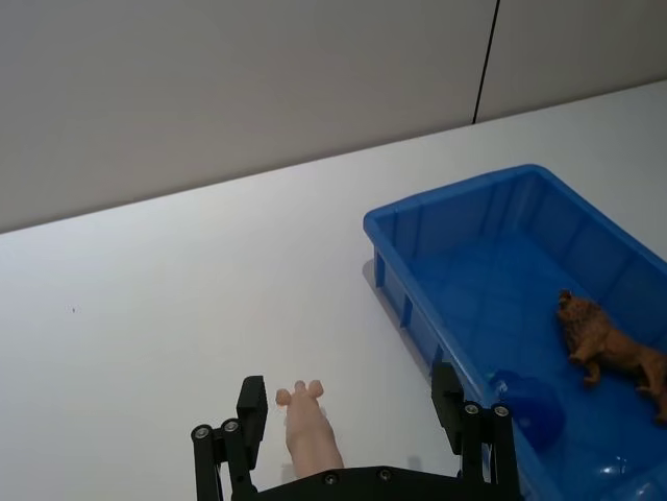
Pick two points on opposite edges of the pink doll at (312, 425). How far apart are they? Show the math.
Physical span ≈ 2.5 cm
Opposite edges: (286, 433), (328, 422)
Apparent span = sqrt((328 - 286)^2 + (433 - 422)^2) = 43 px
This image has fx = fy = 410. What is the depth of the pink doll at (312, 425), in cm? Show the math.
Distance = focal length * physical span / apparent span = 410 * 2.5 / 43 = 23.8 cm
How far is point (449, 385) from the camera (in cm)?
16.6
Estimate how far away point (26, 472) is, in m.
0.267
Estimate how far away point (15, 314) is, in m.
0.351
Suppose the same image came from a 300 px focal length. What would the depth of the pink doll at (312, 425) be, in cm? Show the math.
Distance = focal length * physical span / apparent span = 300 * 2.5 / 43 = 17.4 cm
